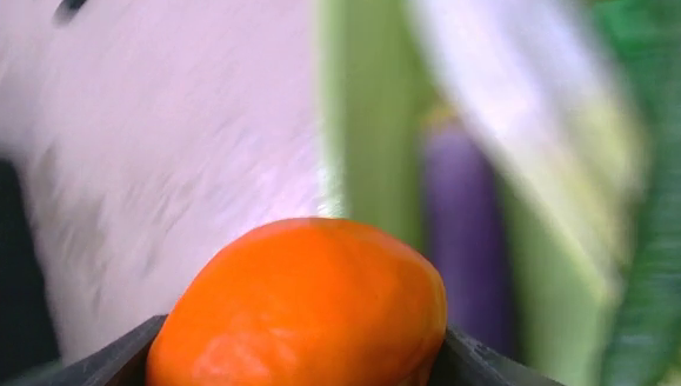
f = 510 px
- Can you measure pixel [65, 118] to pixel [11, 288]? (Unit: m)
- Approximately 0.183 m.
- Can you measure pixel [456, 128] to pixel [145, 341]? (Unit: m)
- Approximately 0.179 m.
- Can you measure pixel [27, 352] to pixel [174, 10]? (Unit: m)
- Approximately 0.370 m.
- Which one is closer up, pixel [174, 10] or pixel [65, 118]?
- Going with pixel [174, 10].
- what is distance of pixel [145, 341] to the camera
(Unit: m)
- I'd estimate 0.107 m.
- What's the camera depth reading for pixel [469, 385]? (Unit: m)
- The depth is 0.098 m.
- Give me the depth of pixel [11, 288]. (Unit: m)
- Looks like 0.490 m.
